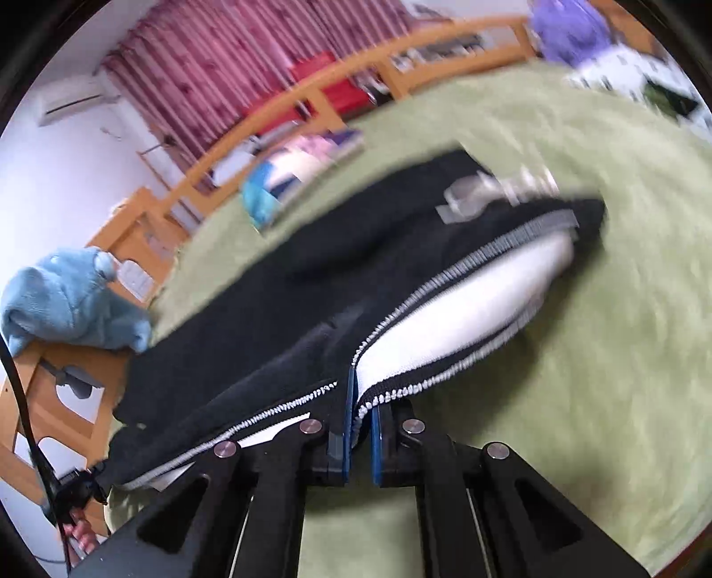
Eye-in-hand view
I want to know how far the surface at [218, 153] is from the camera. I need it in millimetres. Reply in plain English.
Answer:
I'd say 854mm.
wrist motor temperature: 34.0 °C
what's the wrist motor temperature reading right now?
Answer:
the wrist motor temperature is 34.0 °c.
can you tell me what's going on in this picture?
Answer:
a gripper is holding the edge of a black garment with a zipper and white lining, laid out on a bed with a green cover and a wooden frame.
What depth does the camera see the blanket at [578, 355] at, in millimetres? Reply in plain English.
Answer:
Looks like 148mm.
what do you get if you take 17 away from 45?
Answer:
45 minus 17 is 28.
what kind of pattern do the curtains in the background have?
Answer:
they have vertical stripes in pink and dark red shades.
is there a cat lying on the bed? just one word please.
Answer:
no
